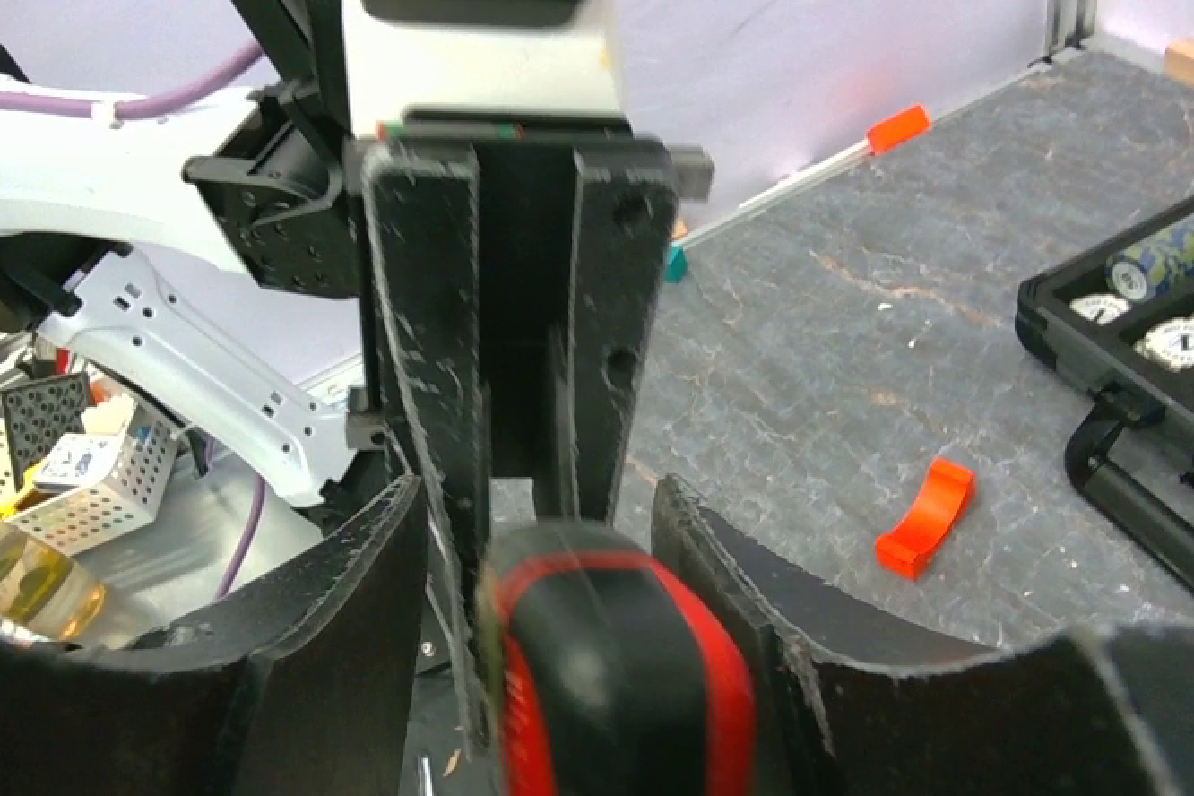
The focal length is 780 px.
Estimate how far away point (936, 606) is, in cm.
46.8
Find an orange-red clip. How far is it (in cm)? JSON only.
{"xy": [908, 545], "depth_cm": 48.0}
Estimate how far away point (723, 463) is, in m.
0.596
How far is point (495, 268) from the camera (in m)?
0.160
